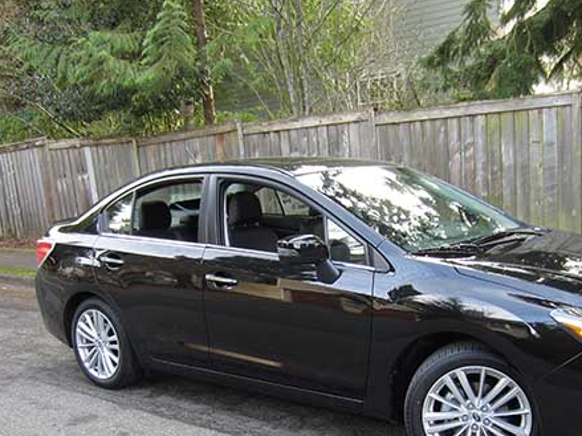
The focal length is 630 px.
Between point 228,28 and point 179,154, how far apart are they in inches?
105

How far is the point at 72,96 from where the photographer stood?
1242 cm

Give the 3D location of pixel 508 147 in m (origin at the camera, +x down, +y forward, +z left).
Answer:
(-0.78, 6.83, -2.41)

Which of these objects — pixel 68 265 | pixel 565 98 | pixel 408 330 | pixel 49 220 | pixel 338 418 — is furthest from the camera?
pixel 49 220

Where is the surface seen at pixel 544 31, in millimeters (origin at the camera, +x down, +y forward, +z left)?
(-2338, 7679, -3158)

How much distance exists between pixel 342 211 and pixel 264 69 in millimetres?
9340

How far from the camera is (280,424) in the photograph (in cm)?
401

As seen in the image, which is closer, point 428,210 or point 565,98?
point 428,210

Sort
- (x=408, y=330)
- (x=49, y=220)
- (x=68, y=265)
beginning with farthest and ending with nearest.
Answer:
(x=49, y=220)
(x=68, y=265)
(x=408, y=330)

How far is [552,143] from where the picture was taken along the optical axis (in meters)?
6.48

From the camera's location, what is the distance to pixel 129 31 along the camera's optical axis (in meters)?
10.5

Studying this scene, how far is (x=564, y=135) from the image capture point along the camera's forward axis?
21.0 feet

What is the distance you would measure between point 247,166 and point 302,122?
14.3 feet

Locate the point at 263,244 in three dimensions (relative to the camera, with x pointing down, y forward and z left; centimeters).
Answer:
(18, 417, 18)

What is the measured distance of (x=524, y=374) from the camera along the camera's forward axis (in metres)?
2.89

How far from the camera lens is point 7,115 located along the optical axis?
48.8 feet

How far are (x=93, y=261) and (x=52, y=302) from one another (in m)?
0.70

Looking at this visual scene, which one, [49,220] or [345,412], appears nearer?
[345,412]

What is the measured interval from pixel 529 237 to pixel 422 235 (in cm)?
74

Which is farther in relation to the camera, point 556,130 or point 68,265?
point 556,130

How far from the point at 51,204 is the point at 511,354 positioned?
10.8m

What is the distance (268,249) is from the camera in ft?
13.5

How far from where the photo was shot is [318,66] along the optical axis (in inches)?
434
